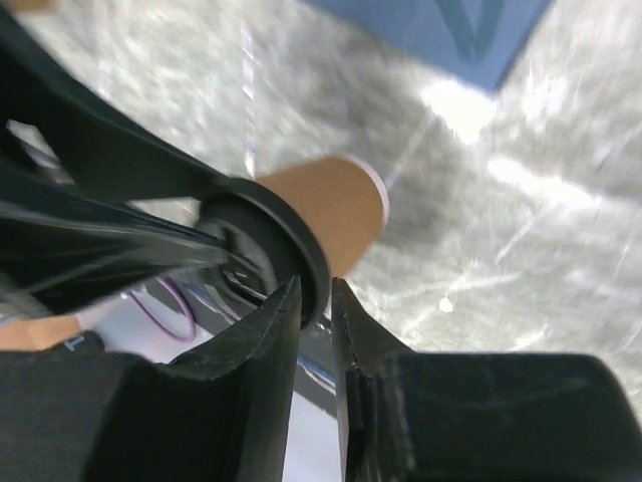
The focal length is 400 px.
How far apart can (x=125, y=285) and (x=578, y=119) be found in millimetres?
216

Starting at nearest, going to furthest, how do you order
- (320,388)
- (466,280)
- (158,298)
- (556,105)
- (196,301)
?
(556,105) < (466,280) < (320,388) < (196,301) < (158,298)

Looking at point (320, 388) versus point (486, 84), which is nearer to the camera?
point (486, 84)

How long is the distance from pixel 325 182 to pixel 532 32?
4.51 inches

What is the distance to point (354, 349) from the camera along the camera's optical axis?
8.3cm

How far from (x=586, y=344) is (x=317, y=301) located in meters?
0.155

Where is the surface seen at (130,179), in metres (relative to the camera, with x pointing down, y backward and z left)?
(-0.030, -0.198, 0.100)

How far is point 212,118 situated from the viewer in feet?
1.021

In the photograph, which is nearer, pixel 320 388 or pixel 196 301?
pixel 320 388

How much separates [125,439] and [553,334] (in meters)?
0.242

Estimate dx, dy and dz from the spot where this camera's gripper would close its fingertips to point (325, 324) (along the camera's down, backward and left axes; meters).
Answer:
(0.057, -0.196, -0.003)

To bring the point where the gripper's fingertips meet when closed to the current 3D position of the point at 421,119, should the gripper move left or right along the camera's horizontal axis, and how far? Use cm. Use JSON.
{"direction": "right", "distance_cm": 5.6}

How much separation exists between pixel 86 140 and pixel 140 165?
0.081 ft

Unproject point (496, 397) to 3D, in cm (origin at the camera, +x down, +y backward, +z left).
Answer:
(1.3, -3.2, -1.4)

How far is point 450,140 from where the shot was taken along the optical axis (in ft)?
0.687

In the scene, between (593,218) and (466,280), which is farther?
(466,280)

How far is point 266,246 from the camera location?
0.567ft

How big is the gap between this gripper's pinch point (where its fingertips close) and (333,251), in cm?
4.5

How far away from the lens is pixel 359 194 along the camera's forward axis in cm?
22.4

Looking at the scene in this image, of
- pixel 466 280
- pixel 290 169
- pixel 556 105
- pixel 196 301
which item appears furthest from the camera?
pixel 196 301

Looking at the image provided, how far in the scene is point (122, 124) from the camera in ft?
0.585

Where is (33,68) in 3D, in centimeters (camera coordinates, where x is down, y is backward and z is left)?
(-6.6, -15.2, 11.5)

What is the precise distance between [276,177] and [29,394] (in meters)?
0.177

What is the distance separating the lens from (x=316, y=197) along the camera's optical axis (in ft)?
0.647

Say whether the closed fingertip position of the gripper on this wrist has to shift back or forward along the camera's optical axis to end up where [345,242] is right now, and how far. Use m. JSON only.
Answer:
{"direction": "forward", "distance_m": 0.053}

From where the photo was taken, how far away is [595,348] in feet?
0.704

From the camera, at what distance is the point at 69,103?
0.164m
